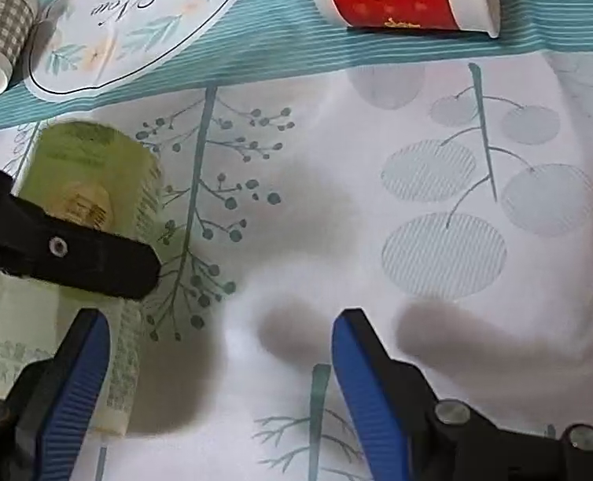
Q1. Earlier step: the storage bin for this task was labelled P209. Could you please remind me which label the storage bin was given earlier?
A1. Label P209

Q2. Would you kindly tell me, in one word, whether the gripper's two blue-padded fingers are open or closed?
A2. Open

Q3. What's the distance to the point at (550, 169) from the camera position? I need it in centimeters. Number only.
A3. 16.1

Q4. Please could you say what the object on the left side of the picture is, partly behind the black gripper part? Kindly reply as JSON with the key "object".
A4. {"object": "pale green container with printed text"}

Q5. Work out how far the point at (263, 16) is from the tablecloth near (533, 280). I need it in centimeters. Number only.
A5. 19.3

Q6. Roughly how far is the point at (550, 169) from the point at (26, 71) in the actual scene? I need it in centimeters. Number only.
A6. 34.4

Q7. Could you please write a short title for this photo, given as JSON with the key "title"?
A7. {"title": "Robot gripper over a plant-patterned tablecloth"}

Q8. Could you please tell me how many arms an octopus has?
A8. Eight arms

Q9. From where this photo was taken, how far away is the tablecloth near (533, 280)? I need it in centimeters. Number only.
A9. 14.8

